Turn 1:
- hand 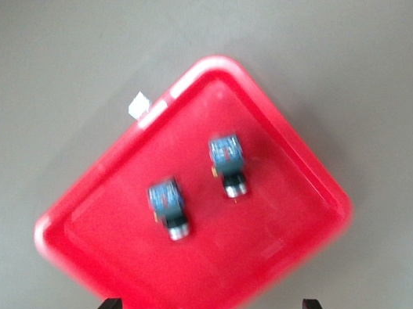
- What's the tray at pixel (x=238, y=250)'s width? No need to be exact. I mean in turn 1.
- Roughly 0.33 m
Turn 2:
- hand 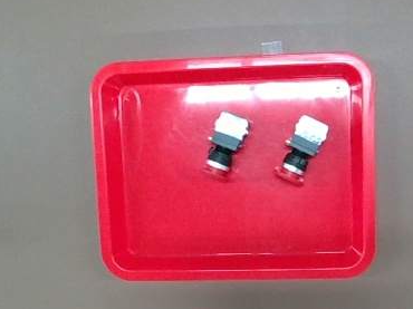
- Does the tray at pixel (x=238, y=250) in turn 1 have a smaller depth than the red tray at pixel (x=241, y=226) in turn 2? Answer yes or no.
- Yes
